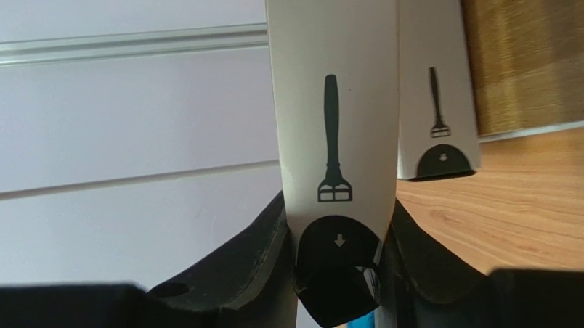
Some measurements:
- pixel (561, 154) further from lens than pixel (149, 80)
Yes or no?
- no
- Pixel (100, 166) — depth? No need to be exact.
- 75 centimeters
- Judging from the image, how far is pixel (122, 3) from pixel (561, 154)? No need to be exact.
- 58 centimeters
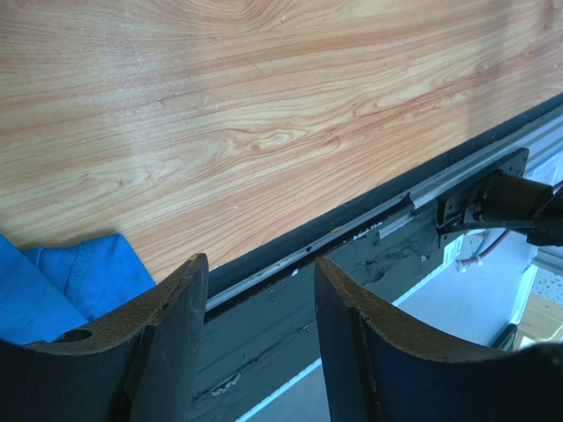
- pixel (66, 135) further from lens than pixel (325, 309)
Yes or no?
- yes
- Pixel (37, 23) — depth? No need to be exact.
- 15 centimeters
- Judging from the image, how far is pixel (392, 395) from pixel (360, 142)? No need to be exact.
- 26 centimeters
